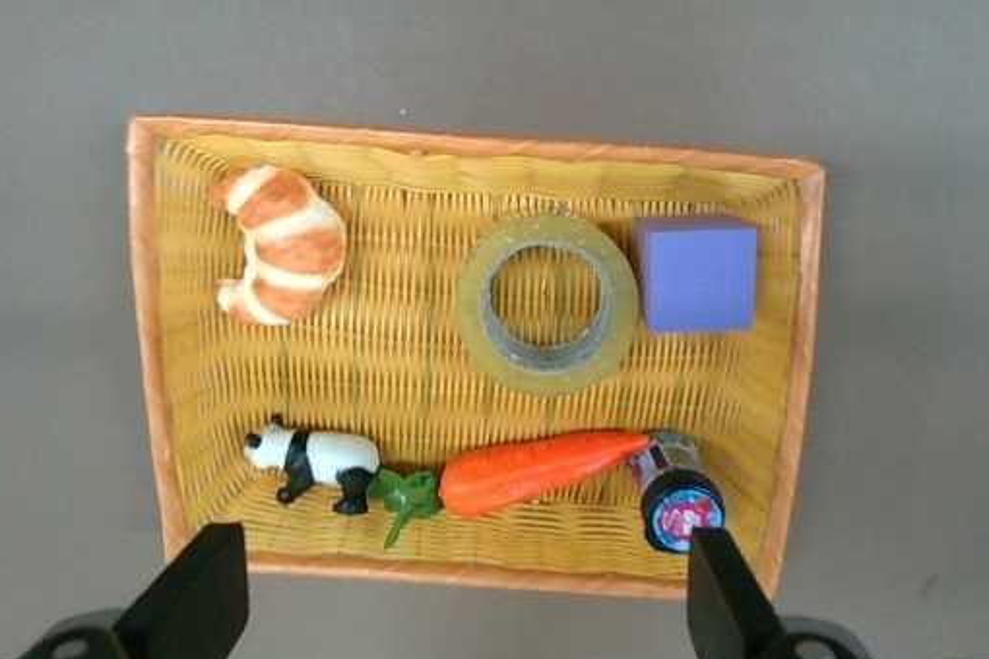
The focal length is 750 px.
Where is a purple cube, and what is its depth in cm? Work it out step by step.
Location: (695, 276)
Edges: (640, 273), (757, 273)
Size in pixels = 757 - 640 = 117 px
Actual size ~ 6.6 cm
Depth = focal length * actual size / size in pixels = 750 * 6.6 / 117 = 42.3 cm
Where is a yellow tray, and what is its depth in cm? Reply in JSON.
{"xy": [146, 301], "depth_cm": 43.8}
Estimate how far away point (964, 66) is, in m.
0.470
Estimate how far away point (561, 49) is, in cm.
46.9
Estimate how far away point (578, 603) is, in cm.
55.6
